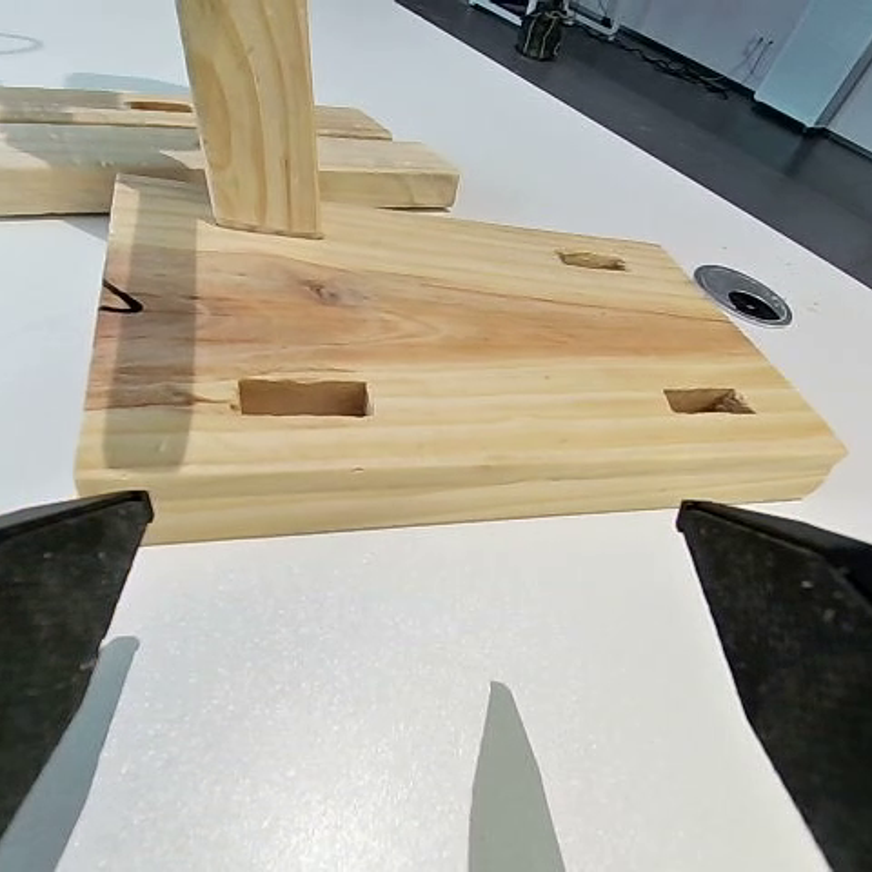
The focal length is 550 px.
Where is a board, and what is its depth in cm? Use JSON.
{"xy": [438, 373], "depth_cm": 16.2}
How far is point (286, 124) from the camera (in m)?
0.168
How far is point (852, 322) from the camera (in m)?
0.330
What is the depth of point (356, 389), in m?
0.152
